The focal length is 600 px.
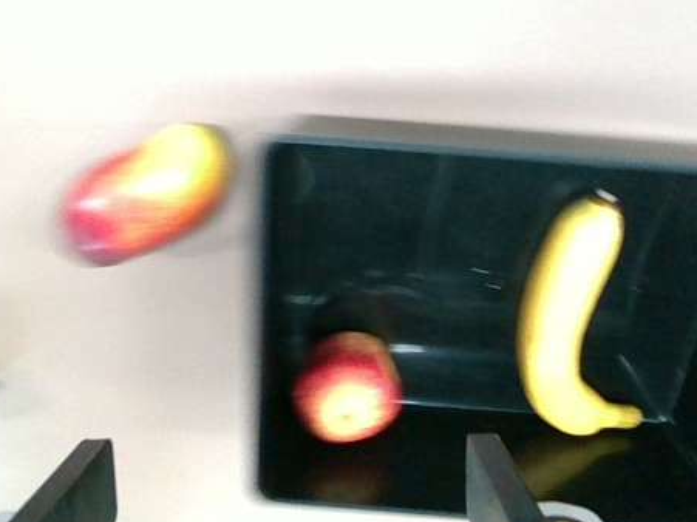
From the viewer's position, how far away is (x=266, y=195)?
32.6 cm

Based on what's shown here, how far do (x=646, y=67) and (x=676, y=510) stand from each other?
29.1cm

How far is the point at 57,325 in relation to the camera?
1.504 feet

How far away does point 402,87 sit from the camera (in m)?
0.376

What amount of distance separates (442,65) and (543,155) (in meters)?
0.105

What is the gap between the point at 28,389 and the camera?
485mm

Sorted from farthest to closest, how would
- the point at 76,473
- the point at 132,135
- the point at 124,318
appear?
the point at 124,318 → the point at 132,135 → the point at 76,473

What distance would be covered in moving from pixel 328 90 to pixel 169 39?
0.346 ft

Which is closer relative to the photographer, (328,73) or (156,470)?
(328,73)

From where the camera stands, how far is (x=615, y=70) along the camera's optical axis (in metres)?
0.369

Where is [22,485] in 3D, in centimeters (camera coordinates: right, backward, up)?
(-28.8, -52.9, -19.8)

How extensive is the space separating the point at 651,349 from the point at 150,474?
0.418m

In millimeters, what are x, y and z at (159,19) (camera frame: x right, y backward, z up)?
(-118, -362, 151)

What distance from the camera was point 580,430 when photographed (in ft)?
1.478

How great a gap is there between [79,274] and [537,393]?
0.343 m

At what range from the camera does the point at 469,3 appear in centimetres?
35.4

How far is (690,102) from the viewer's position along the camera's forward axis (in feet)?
1.235

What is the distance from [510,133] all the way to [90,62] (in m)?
0.276

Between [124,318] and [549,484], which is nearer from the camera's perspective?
[549,484]

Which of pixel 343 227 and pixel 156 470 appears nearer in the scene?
pixel 343 227

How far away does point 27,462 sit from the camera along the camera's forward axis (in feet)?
1.697

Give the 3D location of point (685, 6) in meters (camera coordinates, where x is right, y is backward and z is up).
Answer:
(0.202, -0.352, 0.152)

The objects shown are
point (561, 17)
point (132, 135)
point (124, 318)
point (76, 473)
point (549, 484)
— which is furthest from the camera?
point (124, 318)
